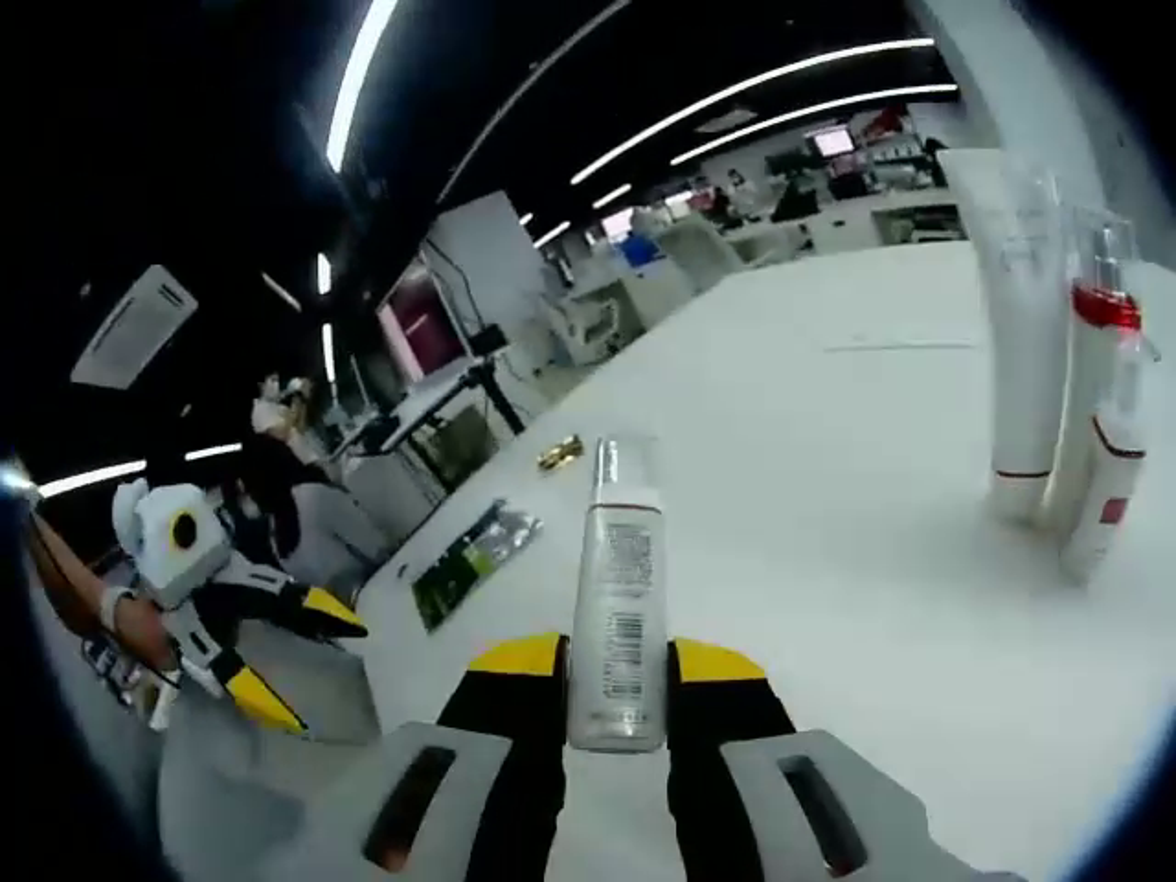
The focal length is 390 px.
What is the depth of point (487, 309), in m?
4.003
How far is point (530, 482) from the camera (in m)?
0.457
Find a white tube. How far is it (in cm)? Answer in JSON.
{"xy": [618, 633], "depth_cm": 9.9}
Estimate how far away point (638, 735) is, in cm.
7.8
